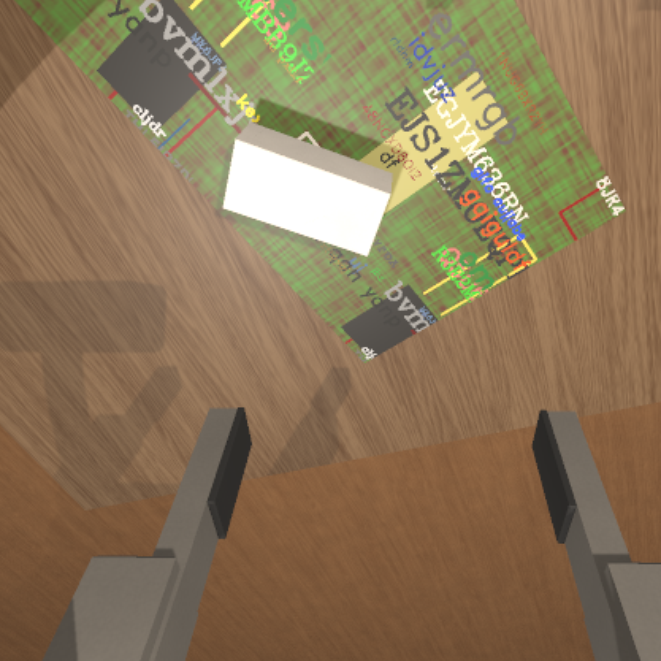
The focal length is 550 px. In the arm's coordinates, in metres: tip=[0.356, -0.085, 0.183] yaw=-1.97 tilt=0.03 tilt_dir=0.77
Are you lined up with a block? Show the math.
Block: pixel (306, 189)
Where the gripper would land: (402, 169)
Offset right in the picture ≈ -0.056 m
Offset up in the picture ≈ 0.000 m
Picture right, in the arm's axes = (cos(yaw), sin(yaw)) = (cos(-1.97), sin(-1.97)) = (-0.389, -0.921)
Picture up, in the arm's axes = (-sin(yaw), cos(yaw)) = (0.921, -0.389)
Move = offset right × picture right + offset up × picture up = -0.056 × (-0.389, -0.921) + 0.000 × (0.921, -0.389) = (0.022, 0.052) m
New position = tip + move = (0.356, -0.085) + (0.022, 0.052) = (0.378, -0.033) m
Length of the move = √(0.022² + 0.052²) = 0.056 m
Lined up (within 0.02 m)? 0.056 ≥ 0.02, so no
